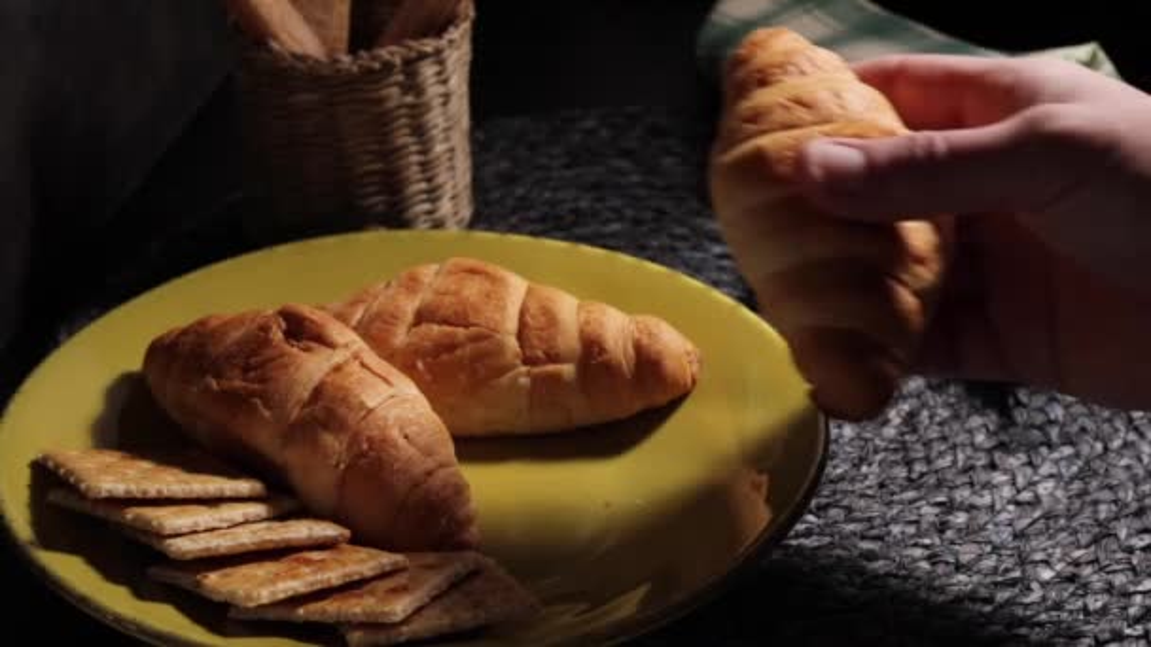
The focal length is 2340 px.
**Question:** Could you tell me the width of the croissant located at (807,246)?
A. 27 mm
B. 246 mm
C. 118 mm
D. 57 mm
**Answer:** D

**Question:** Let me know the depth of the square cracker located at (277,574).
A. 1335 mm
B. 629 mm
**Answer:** B

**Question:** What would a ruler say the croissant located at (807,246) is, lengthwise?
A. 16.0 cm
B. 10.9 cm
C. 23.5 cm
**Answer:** B

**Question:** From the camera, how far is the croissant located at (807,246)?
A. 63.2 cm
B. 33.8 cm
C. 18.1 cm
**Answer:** A

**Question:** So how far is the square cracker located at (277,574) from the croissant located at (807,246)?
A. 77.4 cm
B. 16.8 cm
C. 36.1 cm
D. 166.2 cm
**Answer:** B

